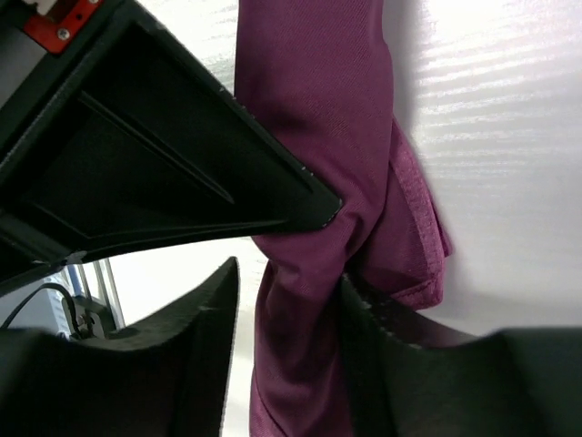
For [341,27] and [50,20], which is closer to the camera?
[50,20]

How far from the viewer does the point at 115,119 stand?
0.298ft

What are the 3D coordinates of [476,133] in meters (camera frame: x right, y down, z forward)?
(0.057, -0.026, 0.108)

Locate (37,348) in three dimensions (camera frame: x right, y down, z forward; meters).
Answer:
(-0.024, 0.012, 0.033)

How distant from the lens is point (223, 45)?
15.3 centimetres

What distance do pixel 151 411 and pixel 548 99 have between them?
120 millimetres

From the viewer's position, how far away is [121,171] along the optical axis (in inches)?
3.79

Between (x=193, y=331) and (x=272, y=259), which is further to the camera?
(x=272, y=259)

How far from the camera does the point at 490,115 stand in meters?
0.105

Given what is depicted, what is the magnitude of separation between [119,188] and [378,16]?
9.1cm

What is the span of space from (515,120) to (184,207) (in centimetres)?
10.0

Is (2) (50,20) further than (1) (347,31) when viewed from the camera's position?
No

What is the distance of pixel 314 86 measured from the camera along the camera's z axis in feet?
0.360

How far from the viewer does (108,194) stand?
97 millimetres

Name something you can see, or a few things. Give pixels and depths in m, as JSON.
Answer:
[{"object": "roll", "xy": [318, 100], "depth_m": 0.110}]

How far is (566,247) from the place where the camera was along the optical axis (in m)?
0.104

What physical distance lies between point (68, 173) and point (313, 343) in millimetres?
93

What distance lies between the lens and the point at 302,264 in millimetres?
117
